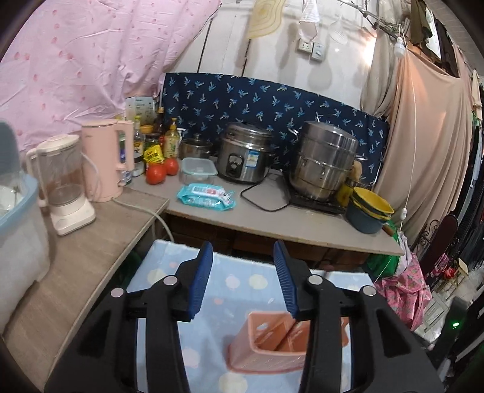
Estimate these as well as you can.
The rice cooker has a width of 238 millimeters.
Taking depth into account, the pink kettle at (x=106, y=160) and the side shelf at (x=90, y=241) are 242 millimeters apart.
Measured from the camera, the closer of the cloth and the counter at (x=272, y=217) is the cloth.
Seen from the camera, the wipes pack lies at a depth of 627 millimeters.
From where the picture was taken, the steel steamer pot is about 703 millimeters away.
